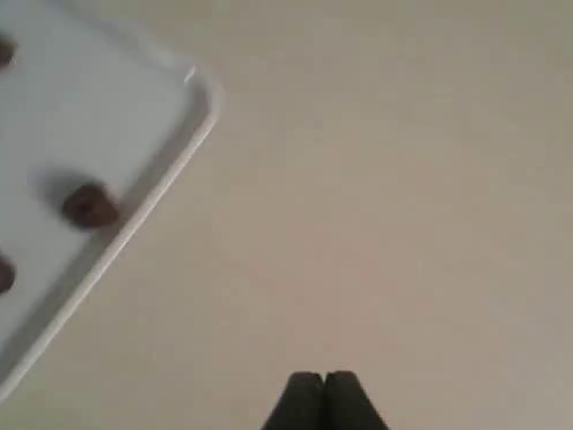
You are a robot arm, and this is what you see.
whats the distance to the tray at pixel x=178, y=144 from the gripper fingers
Measure in inches. Format: JSON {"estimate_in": 10.6}
How far is the dates from where the fingertips are in inches? Format: JSON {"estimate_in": 9.8}
